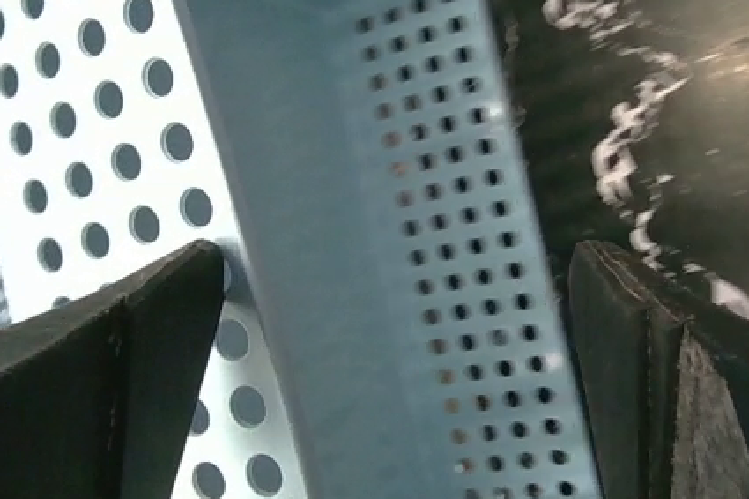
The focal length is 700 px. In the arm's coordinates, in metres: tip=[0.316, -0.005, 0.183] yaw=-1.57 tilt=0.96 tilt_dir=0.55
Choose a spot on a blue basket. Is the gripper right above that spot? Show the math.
Blue basket: pixel (189, 62)
Where the gripper would land: (652, 181)
Gap right in the picture ~ -0.036 m
Gap up in the picture ~ 0.041 m
Picture right, in the arm's axes = (cos(yaw), sin(yaw)) = (cos(-1.57), sin(-1.57)) = (0.001, -1.000)
Picture up, in the arm's axes = (-sin(yaw), cos(yaw)) = (1.000, 0.001)
Move = gap right * picture right + gap up * picture up = -0.036 * (0.001, -1.000) + 0.041 * (1.000, 0.001) = (0.041, 0.036) m
New position = tip + move = (0.316, -0.005) + (0.041, 0.036) = (0.357, 0.031) m
Length of the move = sqrt(0.041**2 + 0.036**2) = 0.055 m
Lined up (within 0.02 m)? 0.055 >= 0.02, so no
